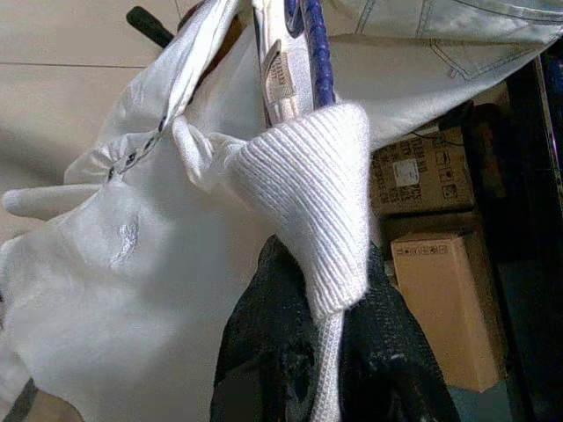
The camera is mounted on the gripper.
Between the point at (365, 234) and the pale denim garment near (440, 53), the one closer to the camera is the point at (365, 234).
The estimated depth of the point at (413, 60) from the camera is 52.7 cm.
From the lens, the point at (473, 243) is about 106.0 cm away.
The distance from the camera to the point at (447, 155) is 119.7 cm.
The point at (331, 156) and the pale denim garment near (440, 53) are 53.4 cm apart.
In terms of distance to the camera, between the point at (331, 156) and the point at (505, 23) the larger belongs to the point at (505, 23).
